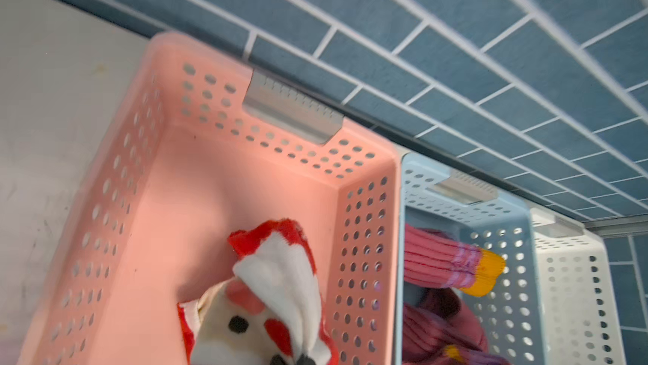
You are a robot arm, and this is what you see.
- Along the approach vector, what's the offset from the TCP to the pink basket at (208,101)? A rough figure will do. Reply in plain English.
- In the gripper's forward direction, the gap from the tips to the pink basket at (208,101) measures 158 millimeters.
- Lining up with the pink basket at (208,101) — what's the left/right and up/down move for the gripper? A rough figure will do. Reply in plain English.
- The lateral and vertical move bringing the gripper in line with the pink basket at (208,101) is 64 millimeters to the left and 71 millimeters up.
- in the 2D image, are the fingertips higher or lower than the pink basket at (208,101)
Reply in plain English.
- In the 2D image, the fingertips appear lower than the pink basket at (208,101).
